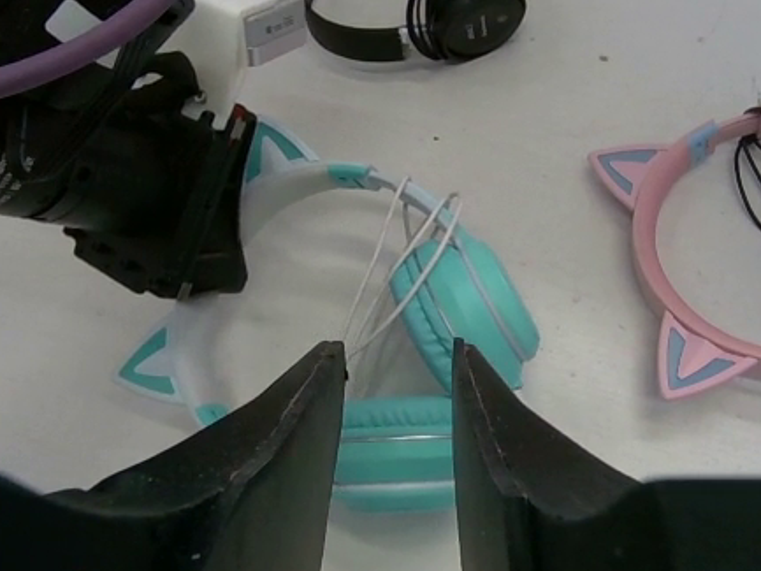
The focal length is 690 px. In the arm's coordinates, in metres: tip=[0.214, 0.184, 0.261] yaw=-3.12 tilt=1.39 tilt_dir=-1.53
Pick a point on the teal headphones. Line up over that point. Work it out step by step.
Teal headphones: pixel (452, 296)
Where the gripper would land: (461, 540)
Offset right in the picture ≈ 0.003 m
Offset up in the picture ≈ 0.096 m
Picture right, in the arm's axes = (cos(yaw), sin(yaw)) = (cos(-3.12), sin(-3.12)) = (-1.000, -0.022)
Picture up, in the arm's axes = (-sin(yaw), cos(yaw)) = (0.022, -1.000)
Move = offset right × picture right + offset up × picture up = 0.003 × (-1.000, -0.022) + 0.096 × (0.022, -1.000) = (-0.001, -0.096) m
Goal = tip + move = (0.214, 0.184) + (-0.001, -0.096) = (0.213, 0.088) m
Length of the move = √((-0.001)² + (-0.096)²) = 0.096 m
Lined up already (within 0.02 m)? 0.096 ≥ 0.02, so no
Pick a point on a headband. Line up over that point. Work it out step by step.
Headband: pixel (702, 357)
Where the gripper would land: (461, 540)
Offset right in the picture ≈ 0.131 m
Offset up in the picture ≈ 0.085 m
Picture right, in the arm's axes = (cos(yaw), sin(yaw)) = (cos(-3.12), sin(-3.12)) = (-1.000, -0.022)
Picture up, in the arm's axes = (-sin(yaw), cos(yaw)) = (0.022, -1.000)
Move = offset right × picture right + offset up × picture up = 0.131 × (-1.000, -0.022) + 0.085 × (0.022, -1.000) = (-0.129, -0.088) m
Goal = tip + move = (0.214, 0.184) + (-0.129, -0.088) = (0.085, 0.096) m
Length of the move = √((-0.129)² + (-0.088)²) = 0.156 m
Lined up already (within 0.02 m)? 0.156 ≥ 0.02, so no
